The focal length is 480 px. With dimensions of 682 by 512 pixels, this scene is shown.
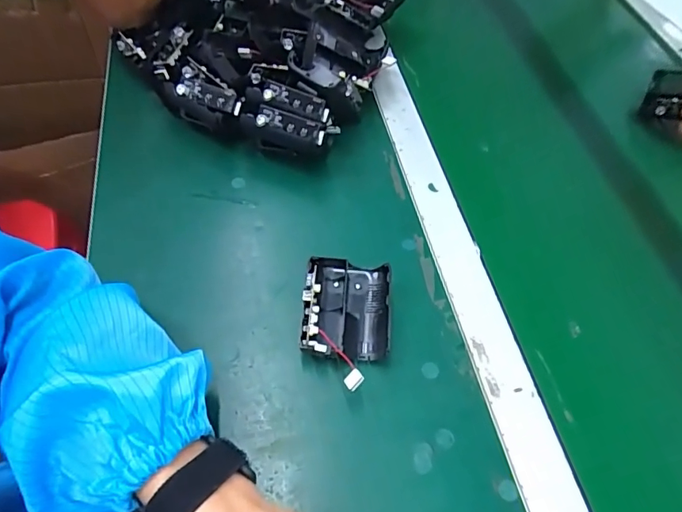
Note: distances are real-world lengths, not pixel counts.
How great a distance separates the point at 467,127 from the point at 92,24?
2.566ft

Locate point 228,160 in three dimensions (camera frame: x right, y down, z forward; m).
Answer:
(-0.112, -0.095, 0.476)

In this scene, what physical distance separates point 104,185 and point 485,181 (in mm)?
600

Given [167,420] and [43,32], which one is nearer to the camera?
[167,420]

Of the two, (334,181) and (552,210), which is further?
(552,210)

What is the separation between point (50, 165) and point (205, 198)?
47.7cm

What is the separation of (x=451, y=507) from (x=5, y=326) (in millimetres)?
299

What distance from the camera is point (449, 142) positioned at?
761 millimetres

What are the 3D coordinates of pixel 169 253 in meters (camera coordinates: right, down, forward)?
(-0.151, -0.002, 0.422)

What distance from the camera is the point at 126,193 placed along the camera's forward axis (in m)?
0.450

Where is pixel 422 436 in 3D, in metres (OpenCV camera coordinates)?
(0.059, 0.130, 0.343)

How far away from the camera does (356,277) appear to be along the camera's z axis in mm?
398

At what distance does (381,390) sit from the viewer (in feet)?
1.180

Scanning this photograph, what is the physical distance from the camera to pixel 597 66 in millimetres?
1281

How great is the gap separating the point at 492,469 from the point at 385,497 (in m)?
0.079

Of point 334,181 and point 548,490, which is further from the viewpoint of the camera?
point 334,181

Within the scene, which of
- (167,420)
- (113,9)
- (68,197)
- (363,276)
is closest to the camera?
(167,420)

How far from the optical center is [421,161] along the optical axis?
0.489 metres

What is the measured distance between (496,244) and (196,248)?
0.621 metres

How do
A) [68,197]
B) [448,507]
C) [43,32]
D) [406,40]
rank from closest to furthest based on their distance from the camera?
[448,507], [406,40], [68,197], [43,32]

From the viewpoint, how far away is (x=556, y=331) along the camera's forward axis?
906 mm

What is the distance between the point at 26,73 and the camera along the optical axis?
1076 millimetres

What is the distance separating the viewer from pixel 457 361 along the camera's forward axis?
378mm
